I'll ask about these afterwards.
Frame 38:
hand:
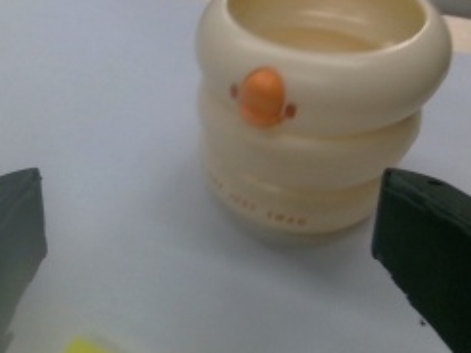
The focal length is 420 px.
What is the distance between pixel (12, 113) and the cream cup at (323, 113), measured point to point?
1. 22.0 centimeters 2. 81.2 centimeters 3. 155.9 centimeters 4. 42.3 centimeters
1.
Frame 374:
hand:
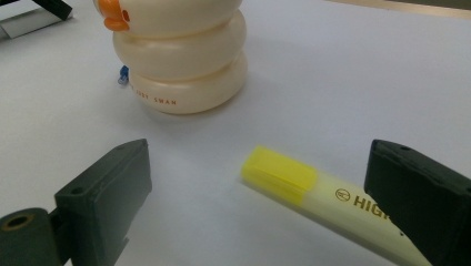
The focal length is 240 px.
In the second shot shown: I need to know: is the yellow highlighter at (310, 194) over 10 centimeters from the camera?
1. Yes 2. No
1.
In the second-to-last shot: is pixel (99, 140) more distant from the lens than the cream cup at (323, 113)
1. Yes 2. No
1.
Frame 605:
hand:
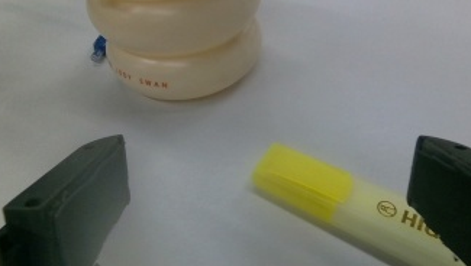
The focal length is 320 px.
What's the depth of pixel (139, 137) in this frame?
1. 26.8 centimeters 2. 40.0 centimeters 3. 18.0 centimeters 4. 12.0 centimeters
3.
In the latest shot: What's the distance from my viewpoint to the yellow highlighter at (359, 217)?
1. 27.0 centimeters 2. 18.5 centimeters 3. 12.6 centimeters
3.
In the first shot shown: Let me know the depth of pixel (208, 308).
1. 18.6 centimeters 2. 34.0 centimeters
1.
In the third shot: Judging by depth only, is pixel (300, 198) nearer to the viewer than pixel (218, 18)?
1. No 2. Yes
2.
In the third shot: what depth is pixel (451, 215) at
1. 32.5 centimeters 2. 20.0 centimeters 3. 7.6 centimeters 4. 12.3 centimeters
3.
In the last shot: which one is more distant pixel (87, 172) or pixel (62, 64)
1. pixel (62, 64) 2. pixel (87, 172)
1.
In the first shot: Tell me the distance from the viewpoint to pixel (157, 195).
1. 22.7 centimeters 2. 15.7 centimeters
1.
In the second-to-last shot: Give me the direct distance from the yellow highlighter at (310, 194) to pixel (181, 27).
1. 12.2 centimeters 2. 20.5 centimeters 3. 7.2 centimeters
1.
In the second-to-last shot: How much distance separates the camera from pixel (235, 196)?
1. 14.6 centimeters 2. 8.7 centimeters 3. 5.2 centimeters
1.
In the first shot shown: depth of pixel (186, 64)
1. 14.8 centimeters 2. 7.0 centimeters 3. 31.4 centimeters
3.
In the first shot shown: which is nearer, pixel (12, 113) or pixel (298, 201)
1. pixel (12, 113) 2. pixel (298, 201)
2.
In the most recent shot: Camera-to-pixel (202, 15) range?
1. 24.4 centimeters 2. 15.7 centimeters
2.
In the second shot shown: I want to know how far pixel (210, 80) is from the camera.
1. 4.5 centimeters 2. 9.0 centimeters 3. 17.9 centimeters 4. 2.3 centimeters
3.
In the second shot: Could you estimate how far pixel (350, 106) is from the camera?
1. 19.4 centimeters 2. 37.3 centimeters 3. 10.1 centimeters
1.
